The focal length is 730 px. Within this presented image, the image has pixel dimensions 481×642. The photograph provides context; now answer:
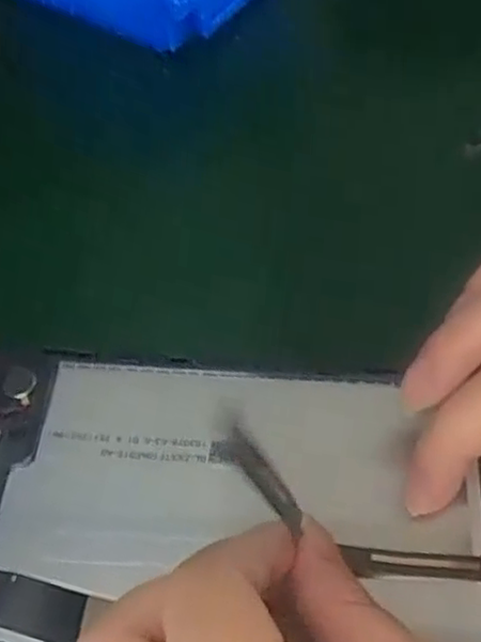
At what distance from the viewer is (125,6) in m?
0.341

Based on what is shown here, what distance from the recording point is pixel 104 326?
0.545 m

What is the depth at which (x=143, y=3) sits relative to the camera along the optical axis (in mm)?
333

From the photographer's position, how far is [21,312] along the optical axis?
0.535 m

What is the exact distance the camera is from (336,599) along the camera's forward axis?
169 mm

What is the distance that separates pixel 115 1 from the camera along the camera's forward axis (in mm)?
341

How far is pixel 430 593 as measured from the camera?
0.195m

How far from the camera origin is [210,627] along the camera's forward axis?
14.0 centimetres

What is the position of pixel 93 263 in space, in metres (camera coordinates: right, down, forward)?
(-0.102, -0.040, 0.522)

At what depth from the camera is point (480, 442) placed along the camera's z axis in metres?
0.190

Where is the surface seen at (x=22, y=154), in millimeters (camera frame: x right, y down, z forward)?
(-136, -105, 472)

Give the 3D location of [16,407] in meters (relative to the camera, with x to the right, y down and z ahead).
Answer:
(-0.068, 0.026, 0.227)
